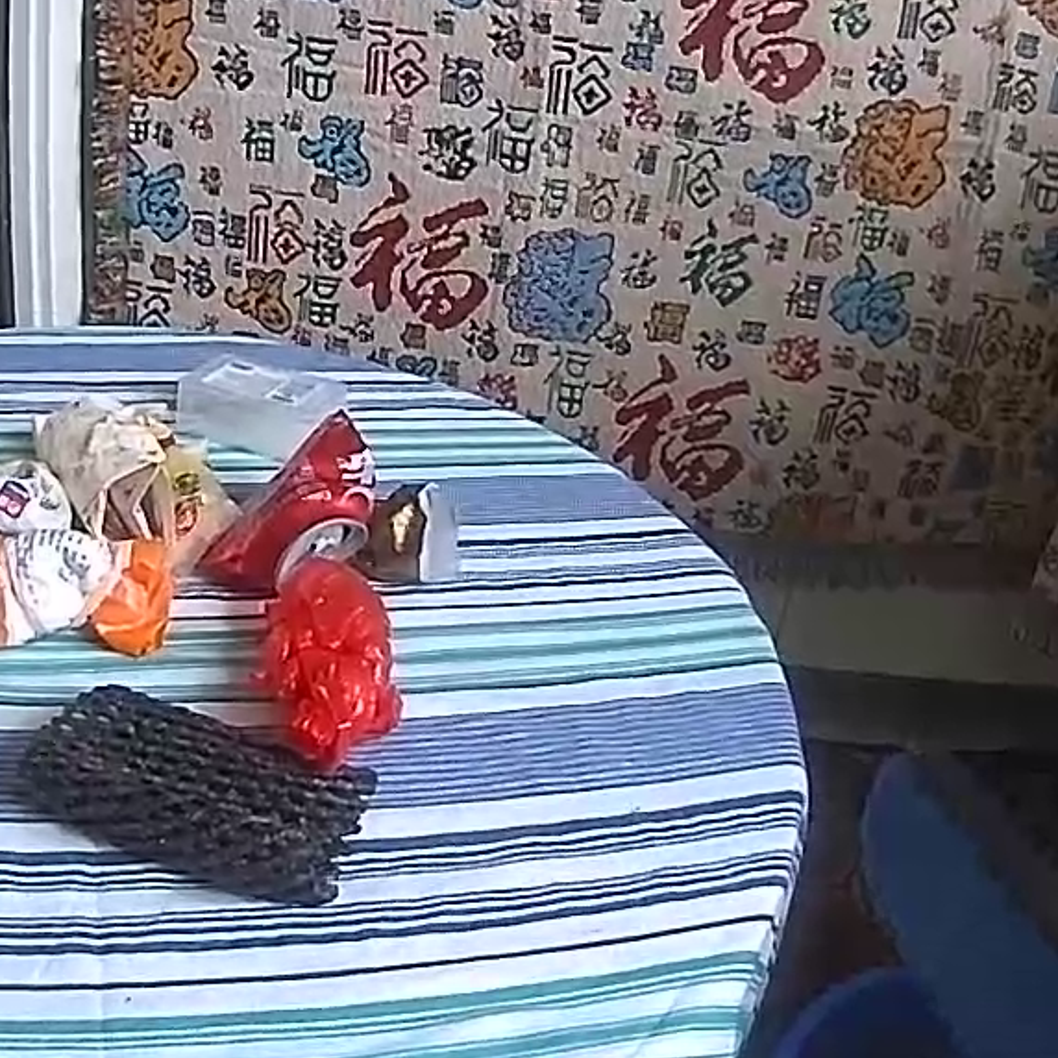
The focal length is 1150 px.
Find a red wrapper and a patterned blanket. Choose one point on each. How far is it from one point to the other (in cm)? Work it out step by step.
Red wrapper: at (313, 511), depth: about 49.0 cm
Patterned blanket: at (909, 245), depth: about 88.2 cm
Gap across the image: about 49.6 cm
Depth gap = 88.2 - 49.0 = 39.2 cm
Distance = sqrt(gap across the image^2 + depth gap^2) = sqrt(49.6^2 + 39.2^2) = 63.2 cm
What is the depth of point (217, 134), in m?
0.93
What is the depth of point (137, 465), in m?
0.48
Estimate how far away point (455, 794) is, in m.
0.40
